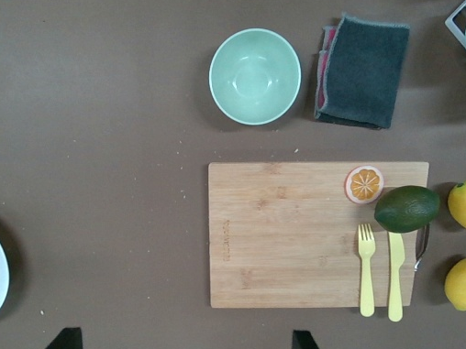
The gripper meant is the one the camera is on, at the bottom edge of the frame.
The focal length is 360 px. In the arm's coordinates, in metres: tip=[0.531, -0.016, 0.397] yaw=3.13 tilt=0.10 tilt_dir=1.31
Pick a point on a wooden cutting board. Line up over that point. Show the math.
Wooden cutting board: pixel (283, 221)
Where the gripper would land: (210, 194)
Offset right in the picture ≈ 0.112 m
Offset up in the picture ≈ -0.042 m
Picture right, in the arm's axes = (cos(yaw), sin(yaw)) = (cos(3.13), sin(3.13)) = (-1.000, 0.012)
Picture up, in the arm's axes = (-sin(yaw), cos(yaw)) = (-0.012, -1.000)
Move = offset right × picture right + offset up × picture up = 0.112 × (-1.000, 0.012) + (-0.042) × (-0.012, -1.000) = (-0.111, 0.043) m
New position = tip + move = (0.531, -0.016) + (-0.111, 0.043) = (0.420, 0.027) m
Distance to move = √((-0.111)² + 0.043²) = 0.119 m
Lined up before moving (within 0.02 m)? 0.119 ≥ 0.02, so no
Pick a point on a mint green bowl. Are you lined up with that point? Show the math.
Mint green bowl: pixel (255, 72)
Where the gripper would land: (210, 194)
Offset right in the picture ≈ 0.065 m
Offset up in the picture ≈ 0.176 m
Picture right, in the arm's axes = (cos(yaw), sin(yaw)) = (cos(3.13), sin(3.13)) = (-1.000, 0.012)
Picture up, in the arm's axes = (-sin(yaw), cos(yaw)) = (-0.012, -1.000)
Move = offset right × picture right + offset up × picture up = 0.065 × (-1.000, 0.012) + 0.176 × (-0.012, -1.000) = (-0.067, -0.175) m
New position = tip + move = (0.531, -0.016) + (-0.067, -0.175) = (0.464, -0.191) m
Distance to move = √((-0.067)² + (-0.175)²) = 0.187 m
Lined up (within 0.02 m)? 0.187 ≥ 0.02, so no
